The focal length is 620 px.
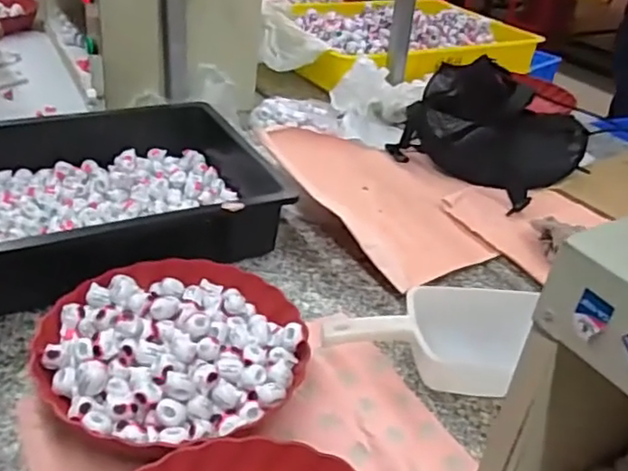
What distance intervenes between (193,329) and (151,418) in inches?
3.76

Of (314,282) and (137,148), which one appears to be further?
(137,148)

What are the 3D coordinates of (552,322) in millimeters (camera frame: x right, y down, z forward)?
(143, 52, 374)

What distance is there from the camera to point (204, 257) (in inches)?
28.01

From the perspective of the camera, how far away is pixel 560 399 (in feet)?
1.69

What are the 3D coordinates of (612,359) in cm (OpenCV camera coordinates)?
(16.3, 6.7, 34.1)

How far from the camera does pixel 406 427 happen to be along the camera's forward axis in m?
0.57

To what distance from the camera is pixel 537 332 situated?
1.272 ft

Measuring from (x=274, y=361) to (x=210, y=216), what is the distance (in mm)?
199

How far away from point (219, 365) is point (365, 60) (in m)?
0.71

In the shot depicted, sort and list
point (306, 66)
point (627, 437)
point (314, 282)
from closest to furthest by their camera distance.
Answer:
point (627, 437) → point (314, 282) → point (306, 66)

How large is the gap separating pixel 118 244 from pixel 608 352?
50.7cm

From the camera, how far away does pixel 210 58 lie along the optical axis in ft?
3.56

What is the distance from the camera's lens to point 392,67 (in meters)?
1.24

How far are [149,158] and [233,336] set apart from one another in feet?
1.33

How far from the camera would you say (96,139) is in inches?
34.69

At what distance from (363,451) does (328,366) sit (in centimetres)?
10.6

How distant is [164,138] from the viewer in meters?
0.93

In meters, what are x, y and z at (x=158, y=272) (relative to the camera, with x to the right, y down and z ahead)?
(-0.166, 0.039, 0.669)

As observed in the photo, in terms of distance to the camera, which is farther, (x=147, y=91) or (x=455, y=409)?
(x=147, y=91)

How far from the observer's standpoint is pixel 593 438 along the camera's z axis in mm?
520

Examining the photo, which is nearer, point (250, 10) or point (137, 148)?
point (137, 148)

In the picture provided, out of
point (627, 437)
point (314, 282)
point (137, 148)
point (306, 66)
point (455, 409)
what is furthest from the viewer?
point (306, 66)
